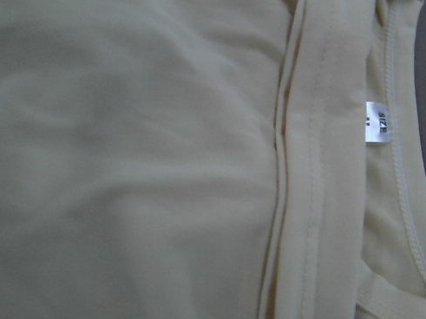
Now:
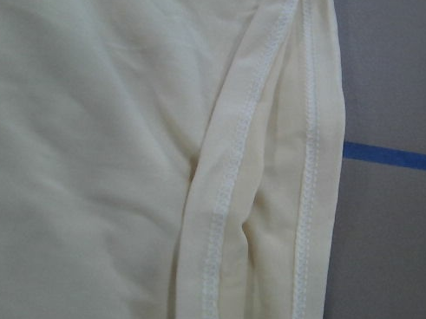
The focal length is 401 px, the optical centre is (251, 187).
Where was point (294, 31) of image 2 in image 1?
out of view
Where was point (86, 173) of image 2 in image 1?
[198, 10]
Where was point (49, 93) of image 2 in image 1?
out of view
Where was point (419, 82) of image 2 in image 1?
out of view
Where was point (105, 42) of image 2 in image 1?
out of view
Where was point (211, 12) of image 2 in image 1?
out of view
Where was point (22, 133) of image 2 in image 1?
out of view
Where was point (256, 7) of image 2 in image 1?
out of view
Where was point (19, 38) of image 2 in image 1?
out of view
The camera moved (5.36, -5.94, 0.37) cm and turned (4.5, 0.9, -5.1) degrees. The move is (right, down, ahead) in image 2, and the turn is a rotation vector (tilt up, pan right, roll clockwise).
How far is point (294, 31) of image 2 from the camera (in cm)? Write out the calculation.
Match in image 1: out of view, so can't triangulate
Depth ≈ 23.9 cm
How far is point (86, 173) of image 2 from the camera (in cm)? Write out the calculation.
Match in image 1: (198, 10)
Lens distortion: small
Corrected for the turn = (198, 10) rotated by (-4.5, -0.9, 5.1) degrees = (207, 42)
Disparity in y = 42 − 173 = -131 px
Pixels from centre = 42 − 187 = -145 px
Depth = (focal length × move down − pixels from centre × move ahead) / disparity = (401 × (-5.94) − (-145) × 0.37) / (-131) = (-2381.94 − (-53.65)) / (-131) = -2328.29 / (-131) = 17.8 cm
